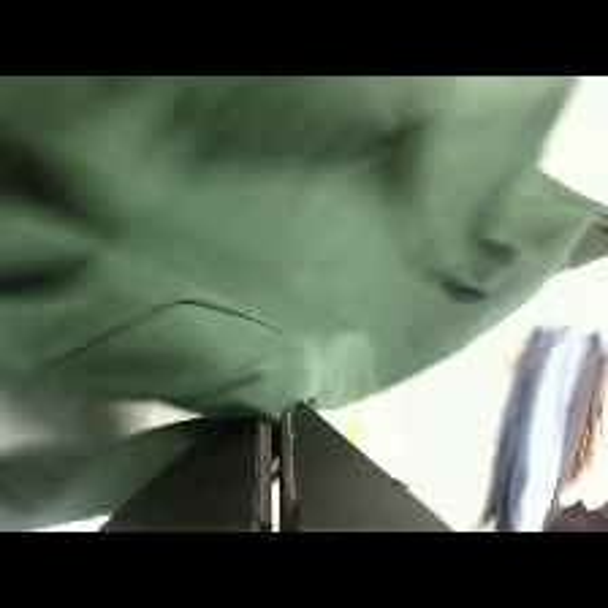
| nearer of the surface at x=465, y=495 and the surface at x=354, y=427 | the surface at x=354, y=427 |
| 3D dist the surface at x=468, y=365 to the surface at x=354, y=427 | 0.199 m |
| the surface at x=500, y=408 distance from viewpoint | 0.703 m |
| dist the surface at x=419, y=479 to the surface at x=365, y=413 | 0.141 m |
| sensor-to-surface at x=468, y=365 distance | 0.602 m |
